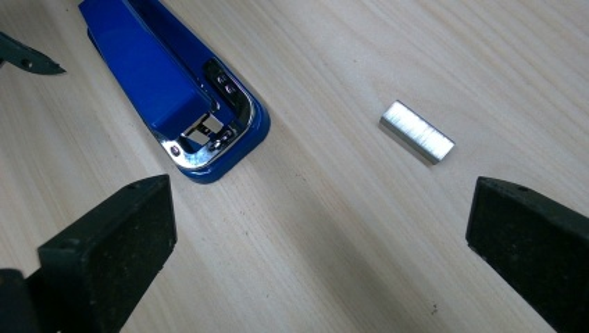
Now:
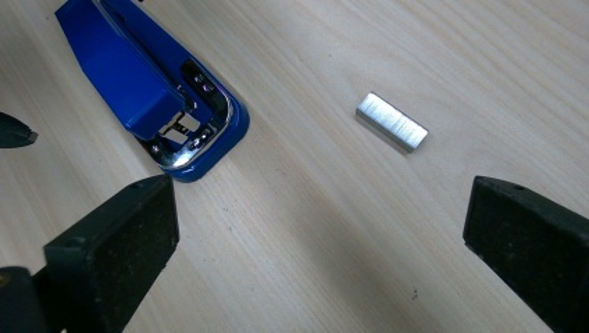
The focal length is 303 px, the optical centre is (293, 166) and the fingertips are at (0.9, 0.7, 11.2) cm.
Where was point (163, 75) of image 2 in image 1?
[189, 74]
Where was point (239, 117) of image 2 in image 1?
[261, 120]
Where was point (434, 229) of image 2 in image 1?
[456, 243]
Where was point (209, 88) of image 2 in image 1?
[232, 89]
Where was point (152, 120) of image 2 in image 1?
[178, 120]
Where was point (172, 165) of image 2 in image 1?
[191, 166]
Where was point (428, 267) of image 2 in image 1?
[449, 281]
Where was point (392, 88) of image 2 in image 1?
[418, 97]
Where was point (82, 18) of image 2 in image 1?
[107, 13]
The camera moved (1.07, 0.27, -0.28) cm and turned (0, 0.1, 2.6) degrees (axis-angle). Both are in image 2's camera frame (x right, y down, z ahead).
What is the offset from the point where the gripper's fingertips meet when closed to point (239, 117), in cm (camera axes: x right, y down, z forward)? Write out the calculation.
Match in image 1: (261, 120)
Lens distortion: small
With the camera's turn undone = (261, 120) rotated by (0, -0.1, -2.6) degrees = (258, 122)
Shift in x = 258 - 239 = 19 px
Pixels from centre = 258 - 293 = -35 px
Depth = (focal length · move right - pixels from centre · move ahead) / shift = (303 · 1.07 - (-35) · (-0.28)) / 19 = (324.21 - 9.8) / 19 = 314.41 / 19 = 16.5 cm
Right of the camera = (x - centre x) · depth / focal length = (239 - 293) · 16.5 / 303 = -2.9 cm
Down from the camera = (y - centre y) · depth / focal length = (117 - 166) · 16.5 / 303 = -2.7 cm
Offset = (right, down, depth) - fingertips = (-2.9, -2.7, 16.5) - (0.9, 0.7, 11.2) = (-3.8, -3.4, 5.3) cm
If I closed now, would that point be between the fingertips? no
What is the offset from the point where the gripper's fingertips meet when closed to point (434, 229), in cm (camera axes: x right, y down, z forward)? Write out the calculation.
Match in image 1: (456, 243)
Lens distortion: small
With the camera's turn undone = (456, 243) rotated by (0, -0.1, -2.6) degrees = (459, 235)
Shift in x = 459 - 434 = 25 px
Pixels from centre = 459 - 293 = 166 px
Depth = (focal length · move right - pixels from centre · move ahead) / shift = (303 · 1.07 - 166 · (-0.28)) / 25 = (324.21 - (-46.48)) / 25 = 370.69 / 25 = 14.8 cm
Right of the camera = (x - centre x) · depth / focal length = (434 - 293) · 14.8 / 303 = 6.9 cm
Down from the camera = (y - centre y) · depth / focal length = (229 - 166) · 14.8 / 303 = 3.1 cm
Offset = (right, down, depth) - fingertips = (6.9, 3.1, 14.8) - (0.9, 0.7, 11.2) = (6.0, 2.4, 3.6) cm
If I closed now, would that point be between the fingertips? no
